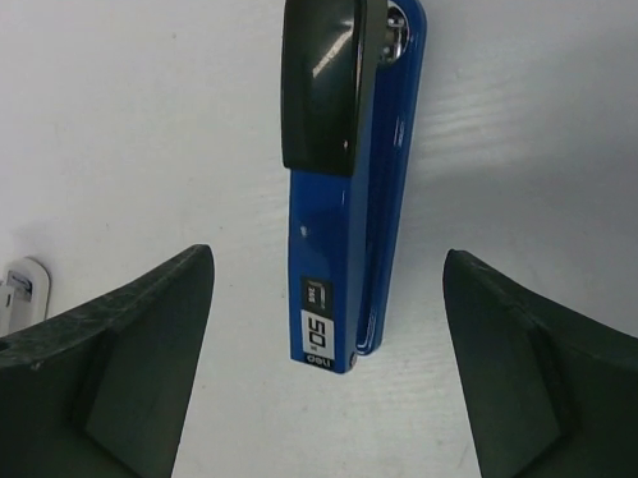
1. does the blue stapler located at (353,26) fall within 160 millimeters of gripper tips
yep
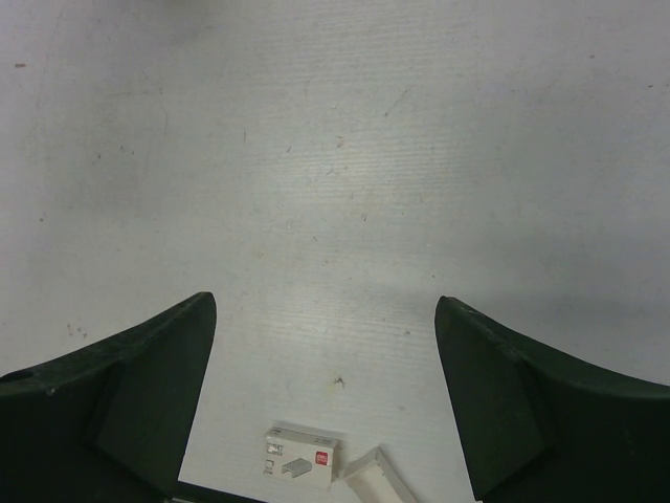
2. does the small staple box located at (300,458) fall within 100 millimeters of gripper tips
nope
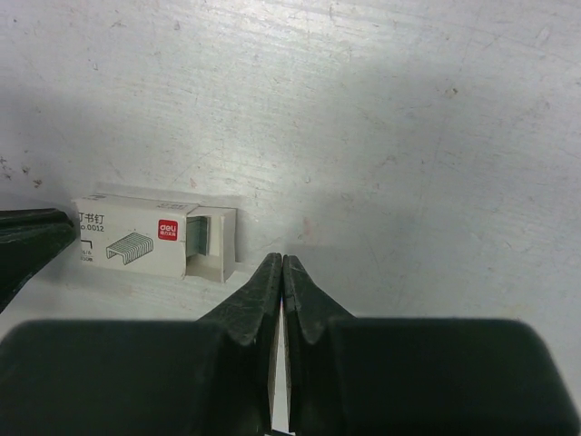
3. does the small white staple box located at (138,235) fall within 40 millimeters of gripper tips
nope
